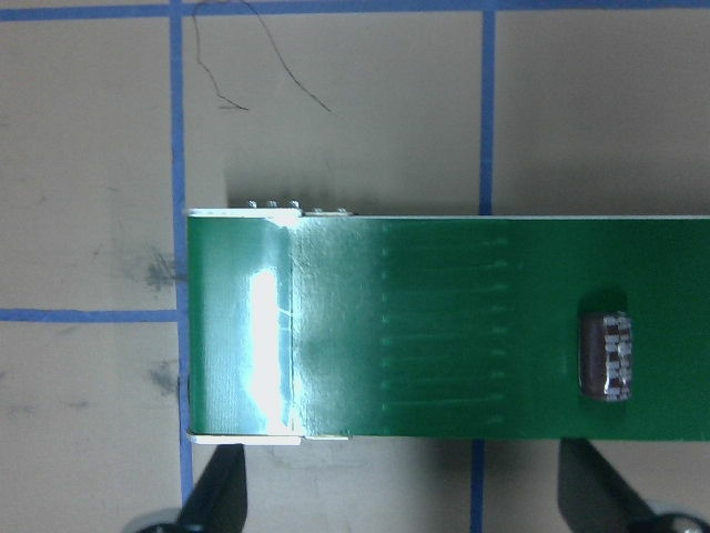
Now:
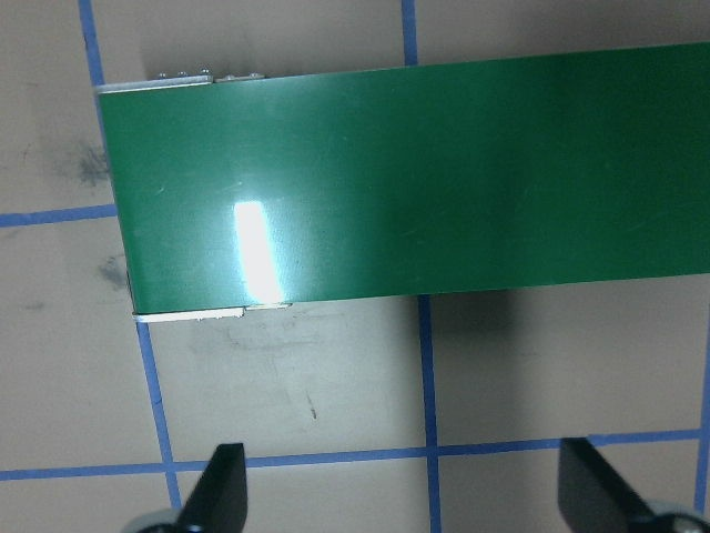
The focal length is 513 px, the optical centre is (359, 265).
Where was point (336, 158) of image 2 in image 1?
[413, 297]
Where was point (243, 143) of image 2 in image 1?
[323, 275]
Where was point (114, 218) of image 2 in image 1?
[174, 323]
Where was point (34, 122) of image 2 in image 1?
[110, 224]
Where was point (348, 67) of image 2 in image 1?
[423, 201]
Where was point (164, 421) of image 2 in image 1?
out of view
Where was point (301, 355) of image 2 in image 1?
[345, 481]
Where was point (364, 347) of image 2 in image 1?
[412, 477]
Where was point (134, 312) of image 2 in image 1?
[189, 430]
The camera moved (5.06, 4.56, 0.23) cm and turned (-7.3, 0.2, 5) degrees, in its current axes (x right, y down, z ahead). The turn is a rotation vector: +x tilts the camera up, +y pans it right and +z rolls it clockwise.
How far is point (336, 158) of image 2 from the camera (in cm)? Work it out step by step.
Same point in image 1: (413, 297)
Lens distortion: small
With the camera's turn undone = (413, 297) rotated by (7.3, -0.2, -5) degrees = (411, 227)
Shift in x = 411 - 336 = 75 px
Pixels from centre = 411 - 359 = 52 px
Depth = (focal length × move right - pixels from centre × move ahead) / shift = (513 × 5.06 - 52 × 0.23) / 75 = (2595.78 - 11.96) / 75 = 2583.82 / 75 = 34.5 cm
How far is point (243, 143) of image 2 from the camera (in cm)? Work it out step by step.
Same point in image 1: (323, 275)
Lens distortion: small
With the camera's turn undone = (323, 275) rotated by (7.3, -0.2, -5) degrees = (319, 213)
Shift in x = 319 - 243 = 76 px
Pixels from centre = 319 - 359 = -40 px
Depth = (focal length × move right - pixels from centre × move ahead) / shift = (513 × 5.06 - (-40) × 0.23) / 76 = (2595.78 - (-9.2)) / 76 = 2604.98 / 76 = 34.3 cm
